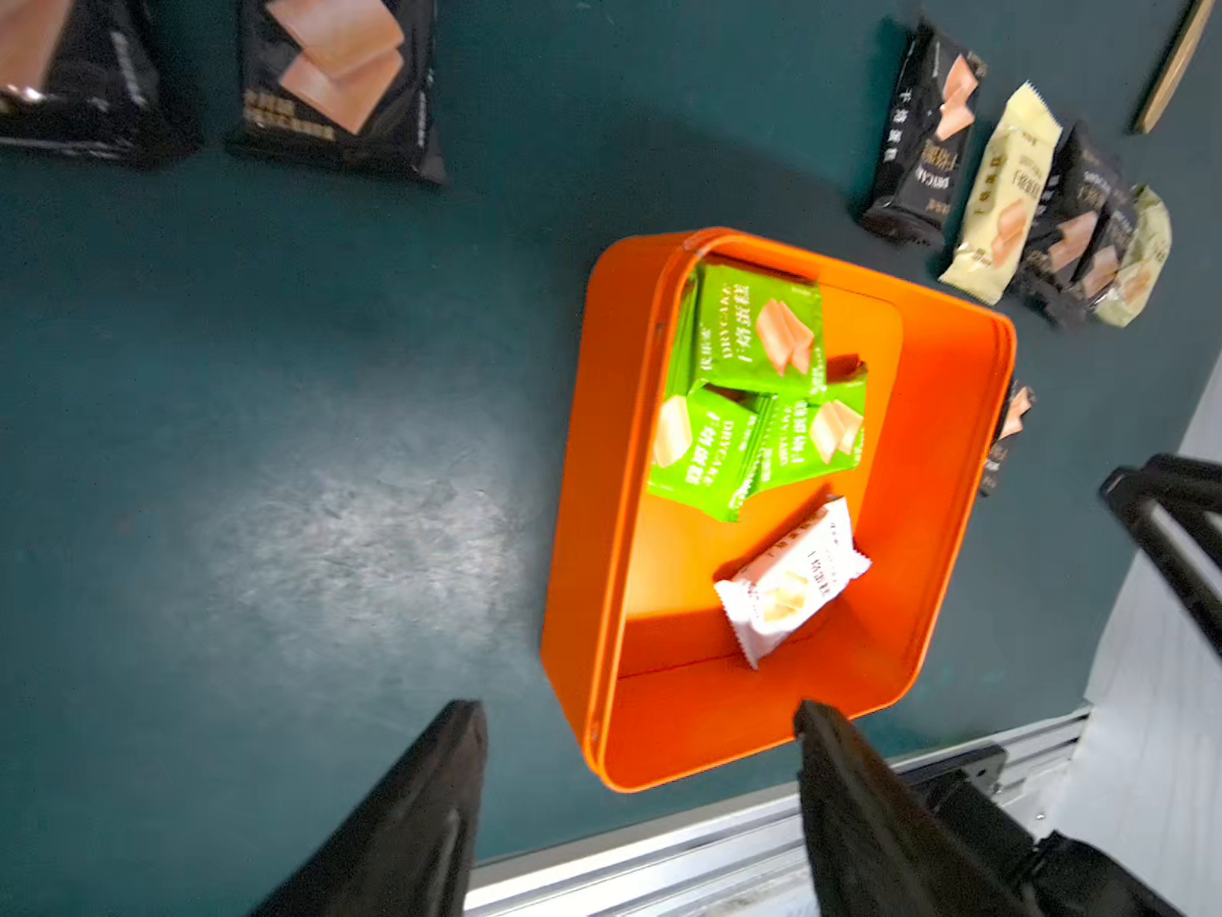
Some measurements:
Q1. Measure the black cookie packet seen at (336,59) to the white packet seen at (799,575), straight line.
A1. Roughly 250mm

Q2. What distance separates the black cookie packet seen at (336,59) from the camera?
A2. Roughly 127mm

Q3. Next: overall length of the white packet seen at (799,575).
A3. Roughly 76mm

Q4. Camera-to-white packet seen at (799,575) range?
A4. Roughly 255mm

